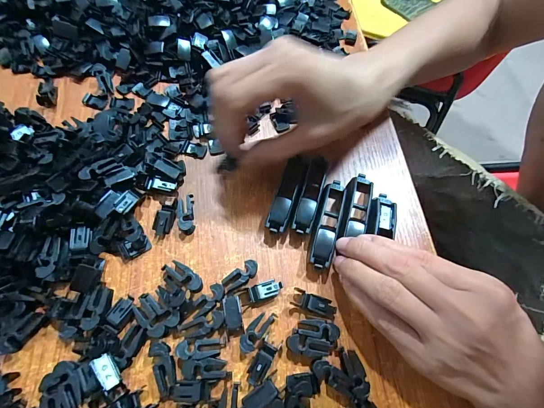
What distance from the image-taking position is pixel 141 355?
0.18 meters

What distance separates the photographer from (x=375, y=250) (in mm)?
179

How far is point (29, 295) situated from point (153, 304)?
79 mm

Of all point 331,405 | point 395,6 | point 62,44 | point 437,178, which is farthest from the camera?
point 395,6

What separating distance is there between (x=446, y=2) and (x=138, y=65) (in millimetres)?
287

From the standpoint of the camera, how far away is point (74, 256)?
0.628ft

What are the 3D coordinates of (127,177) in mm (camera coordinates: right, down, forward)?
(-107, -19, 215)

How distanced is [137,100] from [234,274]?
0.19m

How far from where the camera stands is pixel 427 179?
1.115ft

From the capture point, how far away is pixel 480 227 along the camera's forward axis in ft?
1.13

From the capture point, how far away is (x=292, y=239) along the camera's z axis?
0.727 ft

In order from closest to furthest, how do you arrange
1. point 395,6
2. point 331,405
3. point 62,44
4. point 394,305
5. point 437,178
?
point 394,305
point 331,405
point 62,44
point 437,178
point 395,6

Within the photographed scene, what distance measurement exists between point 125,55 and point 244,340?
0.890 feet

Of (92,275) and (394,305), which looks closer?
(394,305)

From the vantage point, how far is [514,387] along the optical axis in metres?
0.15

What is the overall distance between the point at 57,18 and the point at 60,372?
304 mm

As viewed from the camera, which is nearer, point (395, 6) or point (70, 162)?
point (70, 162)

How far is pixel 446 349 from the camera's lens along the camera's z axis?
152 mm

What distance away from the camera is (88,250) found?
19.6cm

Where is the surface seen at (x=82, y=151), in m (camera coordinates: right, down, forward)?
(-0.146, -0.041, 0.224)

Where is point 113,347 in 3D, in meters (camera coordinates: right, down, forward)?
(-0.096, 0.087, 0.177)

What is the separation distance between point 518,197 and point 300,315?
0.739ft

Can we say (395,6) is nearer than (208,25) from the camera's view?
No
